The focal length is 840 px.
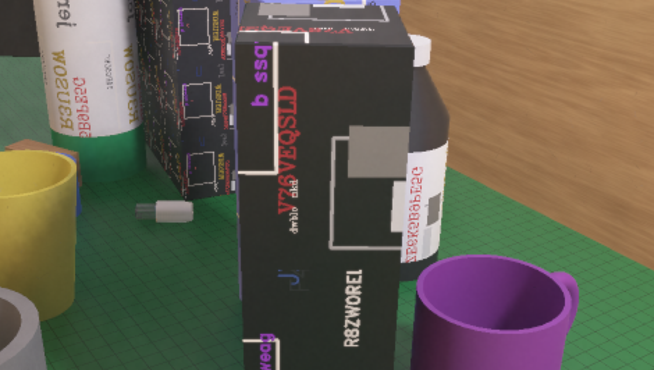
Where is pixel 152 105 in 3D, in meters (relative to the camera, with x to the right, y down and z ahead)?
(-0.150, -0.068, 0.731)

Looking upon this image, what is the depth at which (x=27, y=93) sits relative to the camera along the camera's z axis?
911mm

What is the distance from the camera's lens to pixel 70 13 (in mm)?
646

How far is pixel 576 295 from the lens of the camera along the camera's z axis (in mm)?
452

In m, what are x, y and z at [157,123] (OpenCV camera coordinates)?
(-0.143, -0.052, 0.721)

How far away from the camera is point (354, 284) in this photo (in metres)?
0.35

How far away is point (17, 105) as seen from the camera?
0.88m

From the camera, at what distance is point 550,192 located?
3.528 feet

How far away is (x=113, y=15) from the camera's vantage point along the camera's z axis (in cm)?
65.9

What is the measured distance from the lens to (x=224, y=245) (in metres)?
0.60

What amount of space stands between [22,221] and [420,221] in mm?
242

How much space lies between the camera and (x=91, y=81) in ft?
2.19

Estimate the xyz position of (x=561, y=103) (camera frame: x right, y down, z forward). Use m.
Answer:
(0.289, -0.100, 1.030)
